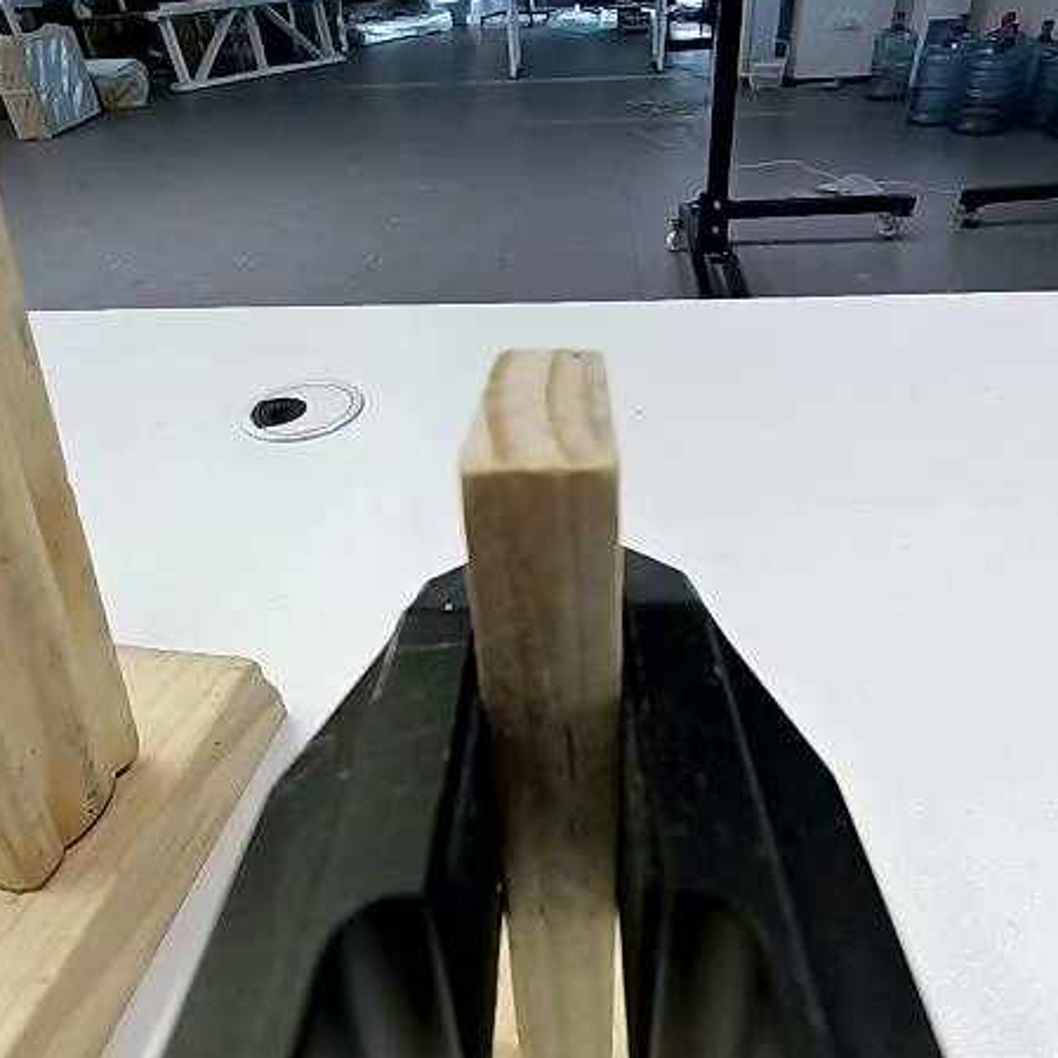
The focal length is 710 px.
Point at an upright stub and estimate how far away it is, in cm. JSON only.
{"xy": [545, 474], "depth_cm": 5.8}
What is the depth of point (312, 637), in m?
0.246
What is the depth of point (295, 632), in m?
0.247
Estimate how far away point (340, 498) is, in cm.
30.6
